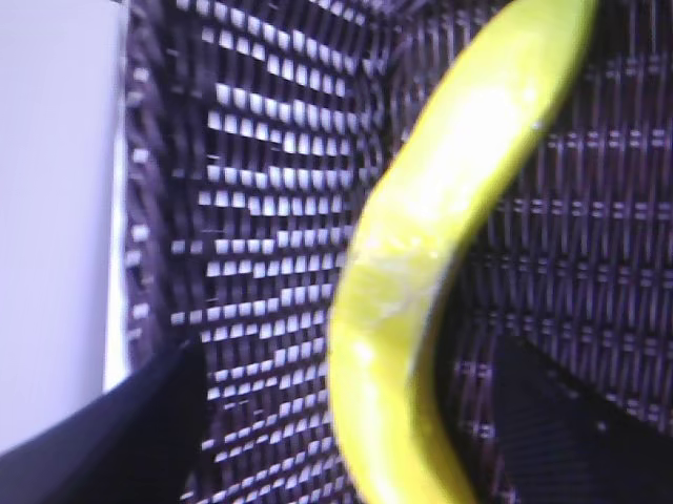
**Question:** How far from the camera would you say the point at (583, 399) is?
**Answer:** about 88mm

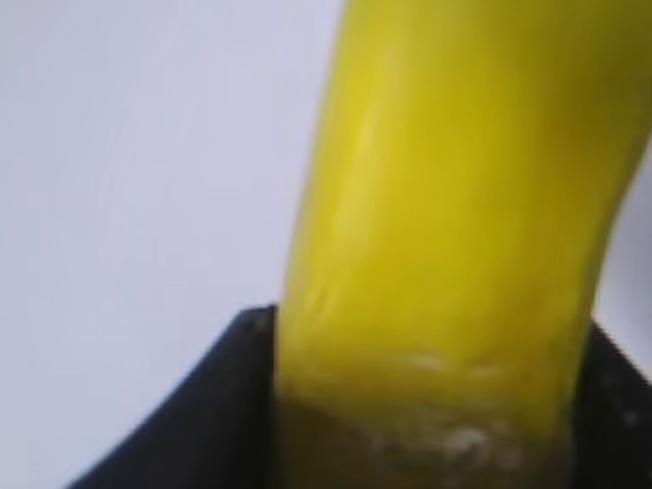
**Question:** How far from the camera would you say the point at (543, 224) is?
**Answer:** about 86mm

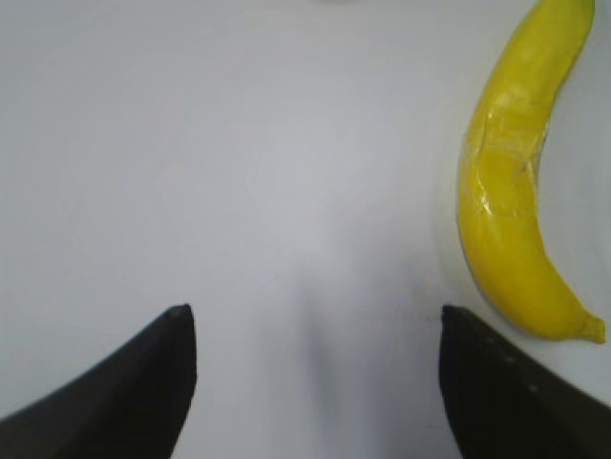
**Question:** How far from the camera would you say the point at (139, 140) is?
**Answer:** about 229mm

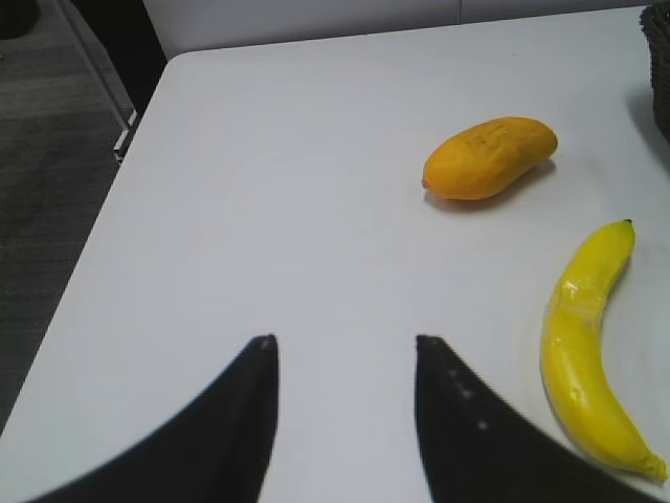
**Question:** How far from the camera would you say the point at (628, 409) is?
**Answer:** about 308mm

